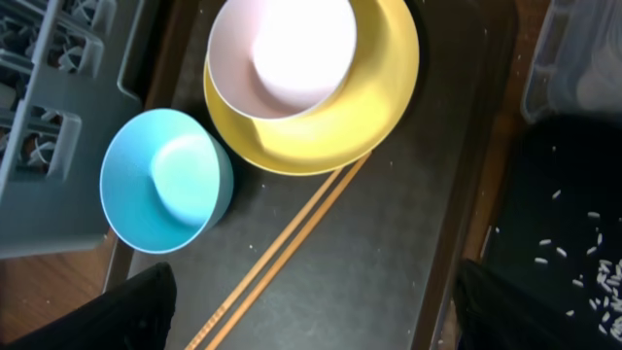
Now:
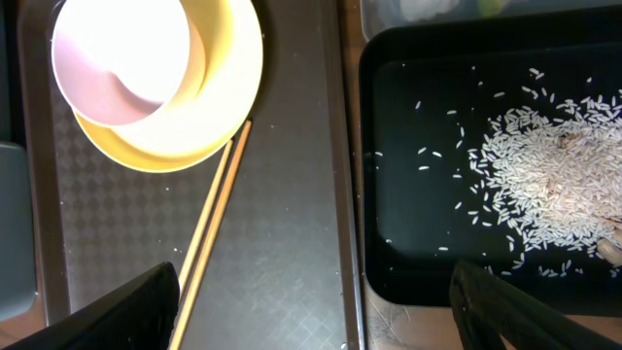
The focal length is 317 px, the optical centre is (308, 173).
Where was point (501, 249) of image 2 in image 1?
out of view
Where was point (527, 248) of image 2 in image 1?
out of view
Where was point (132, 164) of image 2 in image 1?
[239, 151]
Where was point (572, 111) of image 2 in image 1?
out of view
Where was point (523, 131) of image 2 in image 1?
out of view
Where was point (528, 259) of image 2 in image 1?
out of view
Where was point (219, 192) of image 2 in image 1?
[314, 208]
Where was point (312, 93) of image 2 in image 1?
[444, 145]
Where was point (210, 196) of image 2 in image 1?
[304, 209]
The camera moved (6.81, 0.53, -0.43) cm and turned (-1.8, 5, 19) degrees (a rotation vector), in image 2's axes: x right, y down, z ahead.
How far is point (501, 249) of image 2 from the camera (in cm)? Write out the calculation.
Same point in image 1: out of view, so can't triangulate
Depth by eye: about 23.4 cm
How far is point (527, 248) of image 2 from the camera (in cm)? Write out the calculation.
Same point in image 1: out of view, so can't triangulate
Depth by eye: about 23.1 cm
